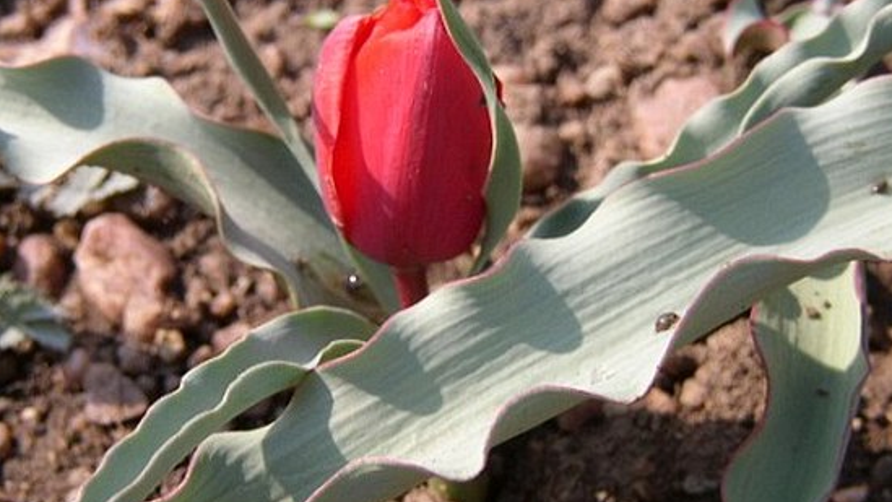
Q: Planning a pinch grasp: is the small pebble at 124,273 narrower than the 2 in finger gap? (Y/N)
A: Y
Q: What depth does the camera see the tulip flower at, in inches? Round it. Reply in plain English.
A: Estimated at 12 in.
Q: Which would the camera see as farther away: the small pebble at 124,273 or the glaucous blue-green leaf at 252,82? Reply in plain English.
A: The small pebble sits farther back.
